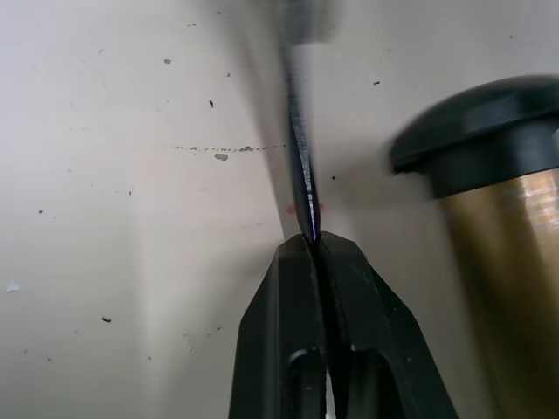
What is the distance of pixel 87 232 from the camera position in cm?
10.2

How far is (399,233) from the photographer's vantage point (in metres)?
0.100

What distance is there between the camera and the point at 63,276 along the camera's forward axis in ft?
0.329

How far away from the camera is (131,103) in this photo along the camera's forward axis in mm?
109

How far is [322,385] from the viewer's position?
0.059 m

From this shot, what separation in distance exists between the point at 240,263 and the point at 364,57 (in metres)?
0.075

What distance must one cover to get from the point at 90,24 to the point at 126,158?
4.9 centimetres

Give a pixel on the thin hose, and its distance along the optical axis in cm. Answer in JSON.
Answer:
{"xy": [300, 165], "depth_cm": 9.9}

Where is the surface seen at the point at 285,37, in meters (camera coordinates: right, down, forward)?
(0.002, -0.054, 0.111)

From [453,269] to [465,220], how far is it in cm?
2.1

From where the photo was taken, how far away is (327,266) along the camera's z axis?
0.251ft

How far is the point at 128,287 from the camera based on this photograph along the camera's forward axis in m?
0.099

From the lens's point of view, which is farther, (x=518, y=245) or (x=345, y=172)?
(x=345, y=172)

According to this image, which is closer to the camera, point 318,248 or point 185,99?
point 318,248

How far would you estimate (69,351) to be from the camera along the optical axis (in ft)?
0.317

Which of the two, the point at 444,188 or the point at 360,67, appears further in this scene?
the point at 360,67

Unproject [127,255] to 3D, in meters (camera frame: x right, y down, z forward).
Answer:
(-0.044, 0.014, 0.101)

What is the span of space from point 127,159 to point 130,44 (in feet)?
0.128
